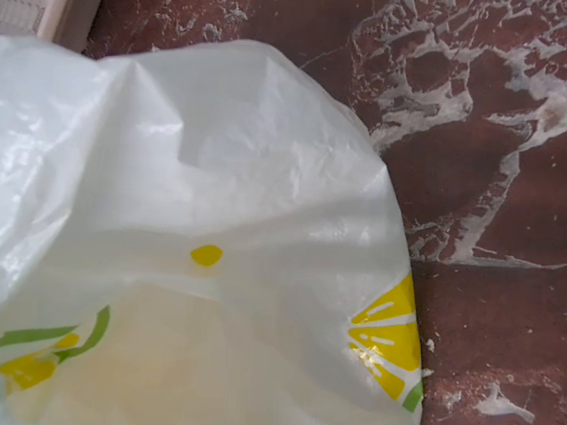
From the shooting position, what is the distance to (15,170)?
13.3cm

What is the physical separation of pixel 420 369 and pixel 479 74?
0.139 metres

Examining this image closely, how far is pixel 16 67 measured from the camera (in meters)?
0.135

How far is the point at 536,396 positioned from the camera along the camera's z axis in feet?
0.574

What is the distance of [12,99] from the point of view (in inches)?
5.28

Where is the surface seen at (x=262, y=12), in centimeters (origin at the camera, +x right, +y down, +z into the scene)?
(-0.8, -11.3, 31.0)

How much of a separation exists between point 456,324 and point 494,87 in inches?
4.30

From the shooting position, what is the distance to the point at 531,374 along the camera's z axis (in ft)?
0.585

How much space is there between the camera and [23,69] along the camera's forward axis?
0.135 m

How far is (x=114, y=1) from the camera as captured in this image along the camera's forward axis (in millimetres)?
393

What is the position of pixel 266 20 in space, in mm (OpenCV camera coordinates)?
(-6, -108, 307)

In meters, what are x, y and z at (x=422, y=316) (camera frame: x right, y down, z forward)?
(0.068, 0.047, 0.212)

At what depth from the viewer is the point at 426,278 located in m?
0.215

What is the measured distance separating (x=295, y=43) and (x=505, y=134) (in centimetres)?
13.8

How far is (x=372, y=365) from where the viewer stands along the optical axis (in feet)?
0.629

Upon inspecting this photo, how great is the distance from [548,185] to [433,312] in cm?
7.7
